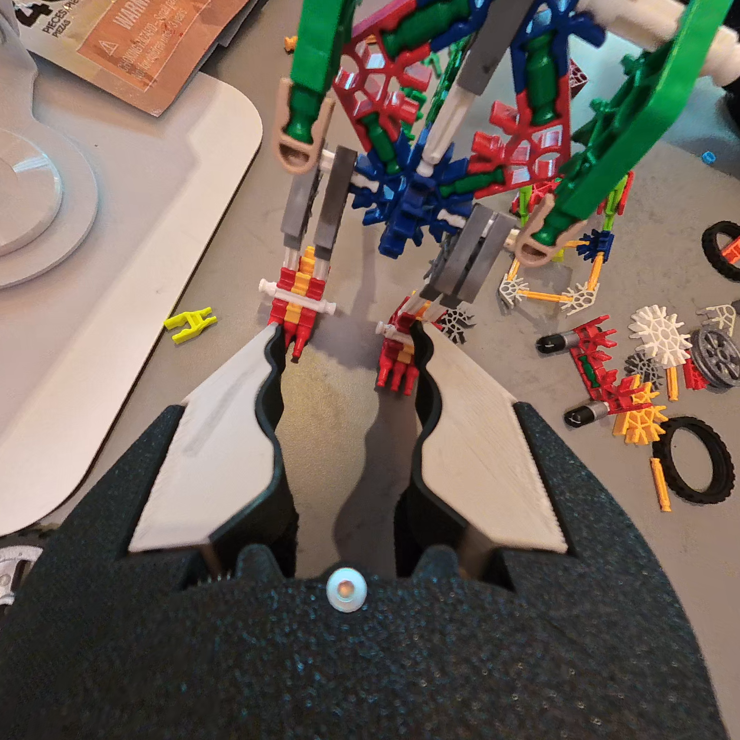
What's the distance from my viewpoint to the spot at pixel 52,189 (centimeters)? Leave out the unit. 13.4
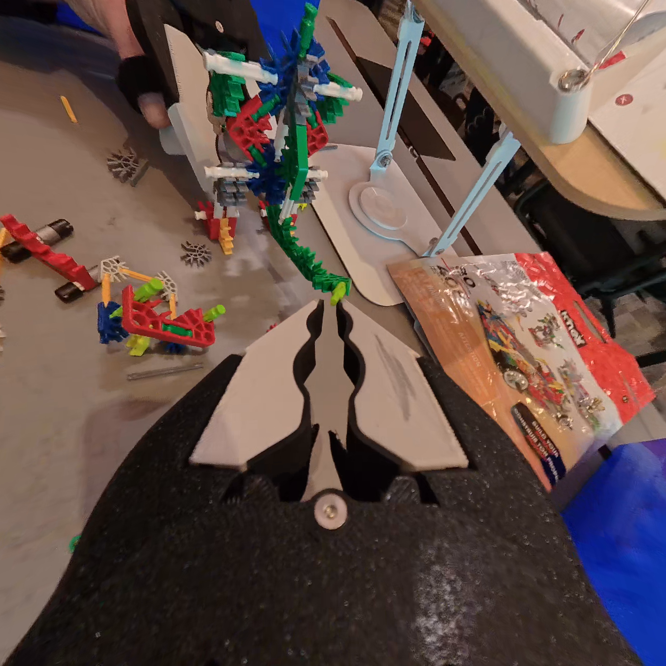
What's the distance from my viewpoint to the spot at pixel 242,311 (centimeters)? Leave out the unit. 21.0
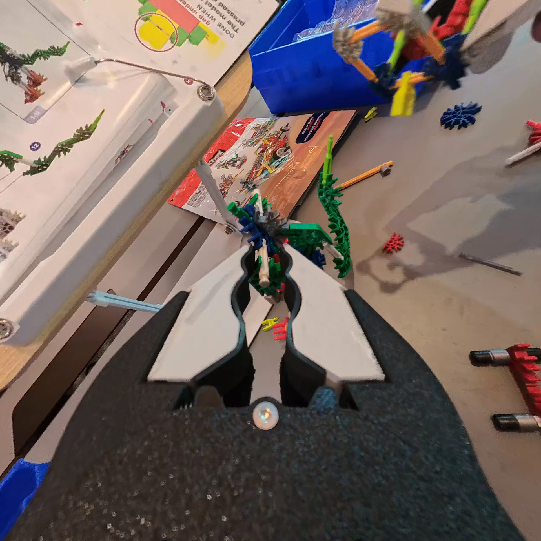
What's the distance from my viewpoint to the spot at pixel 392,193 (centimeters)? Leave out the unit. 26.2
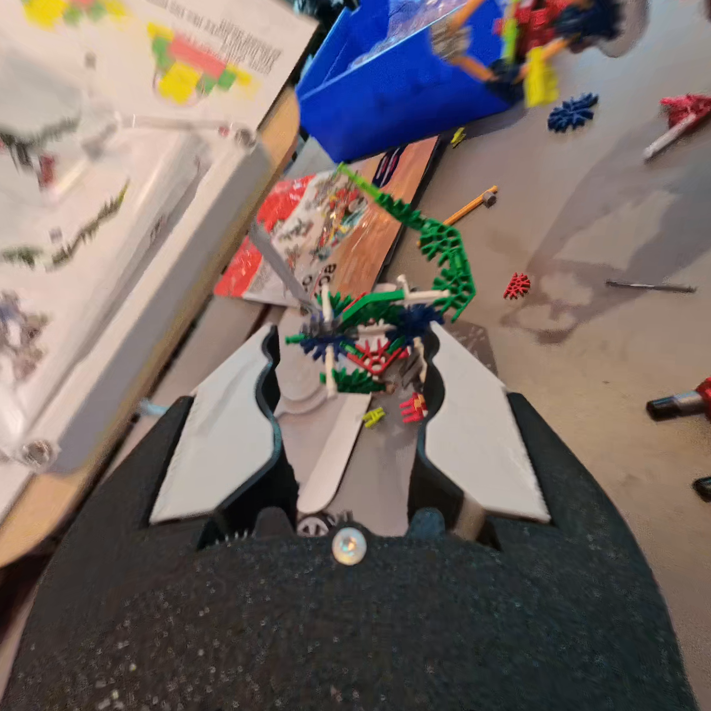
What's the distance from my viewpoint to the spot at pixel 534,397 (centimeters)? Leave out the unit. 19.7
